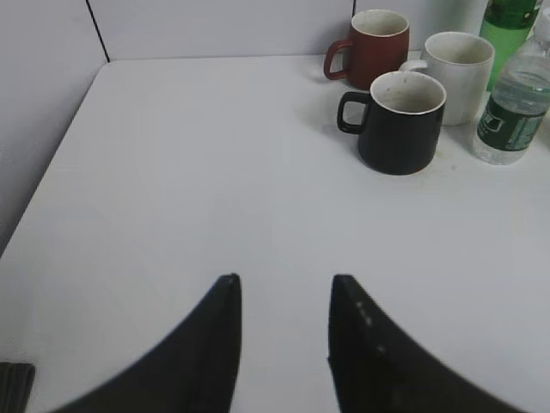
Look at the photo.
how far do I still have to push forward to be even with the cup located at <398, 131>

about 34.2 cm

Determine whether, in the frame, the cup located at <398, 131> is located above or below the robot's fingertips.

above

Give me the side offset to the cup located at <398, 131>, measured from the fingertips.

right by 12.5 cm

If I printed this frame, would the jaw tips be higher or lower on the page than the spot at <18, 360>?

higher

